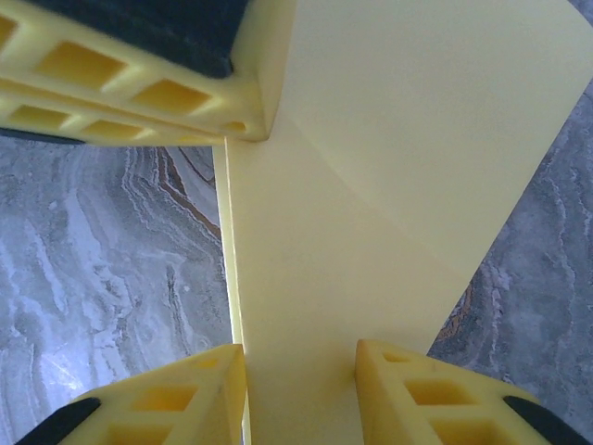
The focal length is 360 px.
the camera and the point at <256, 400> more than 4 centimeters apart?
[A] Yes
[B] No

A

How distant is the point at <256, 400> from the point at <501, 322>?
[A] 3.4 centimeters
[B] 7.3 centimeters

B

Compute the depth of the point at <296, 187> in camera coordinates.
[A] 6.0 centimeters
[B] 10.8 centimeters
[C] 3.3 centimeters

B

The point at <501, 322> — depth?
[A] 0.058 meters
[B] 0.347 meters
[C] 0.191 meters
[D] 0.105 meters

D

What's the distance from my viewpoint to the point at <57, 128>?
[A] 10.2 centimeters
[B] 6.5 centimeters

B

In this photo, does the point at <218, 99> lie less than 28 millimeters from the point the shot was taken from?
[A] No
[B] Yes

A

